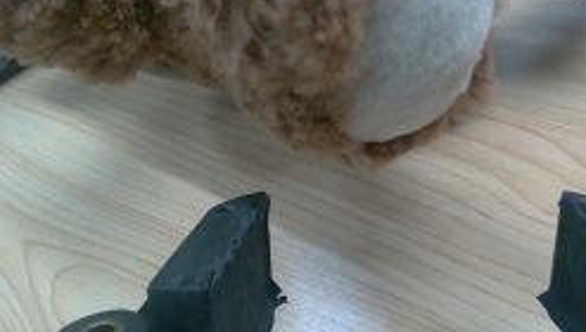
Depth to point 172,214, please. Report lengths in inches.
8
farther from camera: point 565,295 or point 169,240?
point 169,240
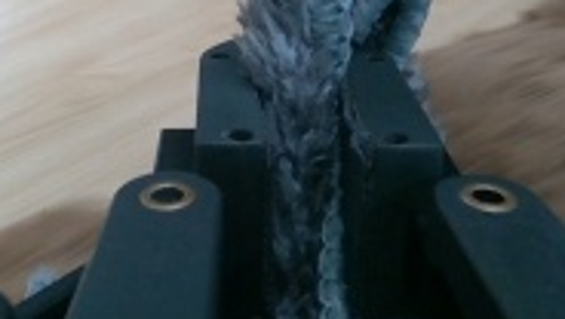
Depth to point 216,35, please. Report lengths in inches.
15
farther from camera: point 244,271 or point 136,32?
point 136,32
